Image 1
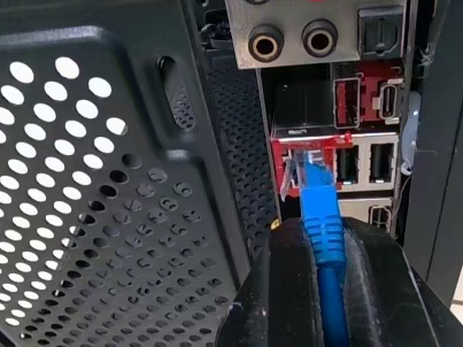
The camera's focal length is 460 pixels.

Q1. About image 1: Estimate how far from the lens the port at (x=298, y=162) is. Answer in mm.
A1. 116 mm

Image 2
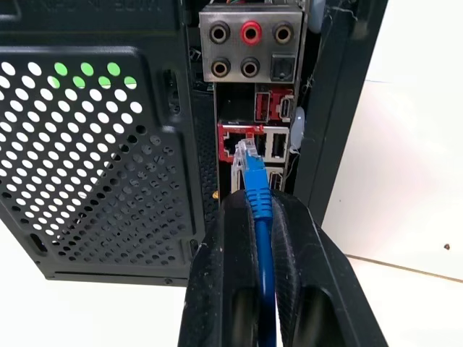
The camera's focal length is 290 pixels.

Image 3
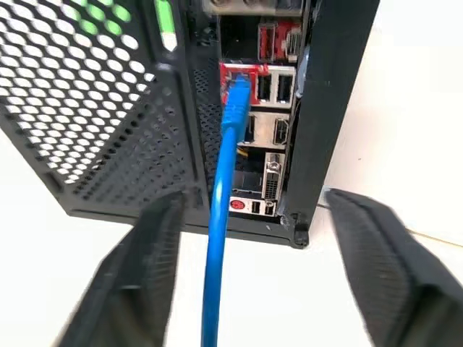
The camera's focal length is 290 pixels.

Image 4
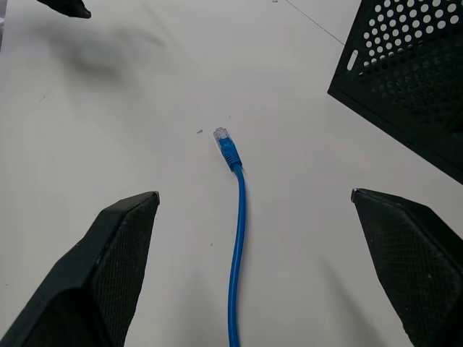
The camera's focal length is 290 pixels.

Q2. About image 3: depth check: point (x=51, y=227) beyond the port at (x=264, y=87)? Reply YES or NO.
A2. YES

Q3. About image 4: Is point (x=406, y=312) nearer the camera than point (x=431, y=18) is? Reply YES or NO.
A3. YES

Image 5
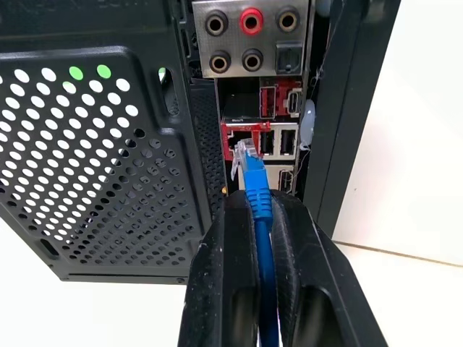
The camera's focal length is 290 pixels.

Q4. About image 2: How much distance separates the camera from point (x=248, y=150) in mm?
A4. 117 mm

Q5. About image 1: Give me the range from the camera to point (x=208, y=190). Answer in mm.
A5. 119 mm

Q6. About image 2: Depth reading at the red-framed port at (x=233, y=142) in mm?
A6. 131 mm

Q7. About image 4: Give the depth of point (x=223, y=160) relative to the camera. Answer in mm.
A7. 226 mm

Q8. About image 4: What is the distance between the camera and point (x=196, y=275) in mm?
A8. 164 mm

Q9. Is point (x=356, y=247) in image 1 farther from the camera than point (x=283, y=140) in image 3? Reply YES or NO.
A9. NO

